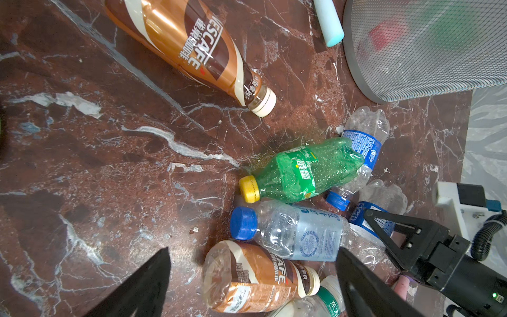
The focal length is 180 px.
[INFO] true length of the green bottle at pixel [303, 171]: 0.160 m
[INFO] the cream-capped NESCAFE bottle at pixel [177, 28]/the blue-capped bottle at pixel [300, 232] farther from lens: The blue-capped bottle
